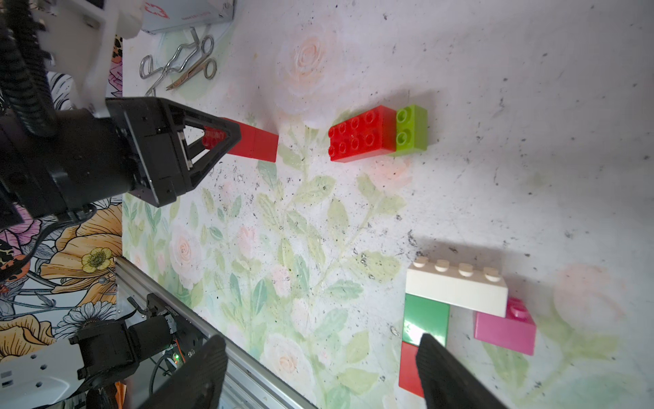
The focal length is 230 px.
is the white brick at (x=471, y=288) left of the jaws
Nope
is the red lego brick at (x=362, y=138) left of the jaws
Nope
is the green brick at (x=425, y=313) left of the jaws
Nope
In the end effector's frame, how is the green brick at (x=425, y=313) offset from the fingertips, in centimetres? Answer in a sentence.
Measured from the fingertips in the gripper frame, the green brick at (x=425, y=313) lies 8.0 centimeters to the right, 5.5 centimeters down and 6.4 centimeters forward.
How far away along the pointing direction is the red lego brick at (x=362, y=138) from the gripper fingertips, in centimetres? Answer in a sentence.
The remaining forward travel before the fingers are even with the red lego brick at (x=362, y=138) is 13.8 centimeters.
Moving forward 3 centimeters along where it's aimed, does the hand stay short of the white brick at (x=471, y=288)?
Yep
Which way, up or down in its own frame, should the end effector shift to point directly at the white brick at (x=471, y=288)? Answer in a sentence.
To aim directly at the white brick at (x=471, y=288), the end effector must shift, in its own frame, down.
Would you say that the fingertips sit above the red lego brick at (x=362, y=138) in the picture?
Nope.
